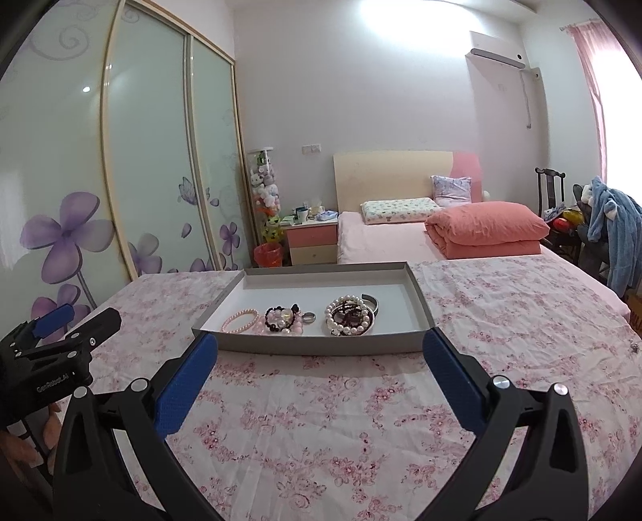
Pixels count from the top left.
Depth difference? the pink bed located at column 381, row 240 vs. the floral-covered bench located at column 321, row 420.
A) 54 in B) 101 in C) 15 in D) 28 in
A
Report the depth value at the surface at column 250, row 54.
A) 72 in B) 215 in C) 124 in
A
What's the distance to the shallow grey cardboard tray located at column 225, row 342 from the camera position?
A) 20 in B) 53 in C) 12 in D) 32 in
C
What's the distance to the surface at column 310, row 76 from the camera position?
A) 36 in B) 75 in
B
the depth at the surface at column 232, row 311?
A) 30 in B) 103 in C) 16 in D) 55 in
C
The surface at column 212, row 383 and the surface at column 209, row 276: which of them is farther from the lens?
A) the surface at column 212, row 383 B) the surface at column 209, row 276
B
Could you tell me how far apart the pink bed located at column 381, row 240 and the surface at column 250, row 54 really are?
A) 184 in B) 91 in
B
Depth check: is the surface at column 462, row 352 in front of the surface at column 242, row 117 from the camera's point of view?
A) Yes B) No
A
